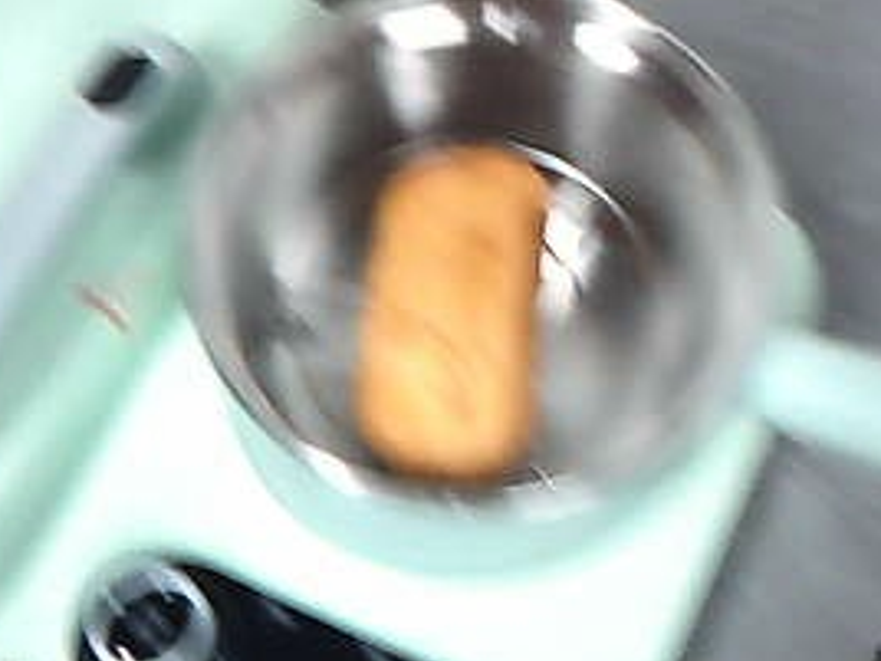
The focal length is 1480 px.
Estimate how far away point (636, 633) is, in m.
0.433
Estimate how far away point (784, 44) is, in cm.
57.2
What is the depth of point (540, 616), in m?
0.434
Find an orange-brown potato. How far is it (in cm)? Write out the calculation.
Position in the image: (448, 314)
Edges: (358, 310), (539, 317)
Span in the image = sqrt((539 - 358)^2 + (317 - 310)^2) = 181 px
True span: about 4.7 cm
Distance from the camera = focal length * true span / span in the image = 1480 * 4.7 / 181 = 38.4 cm
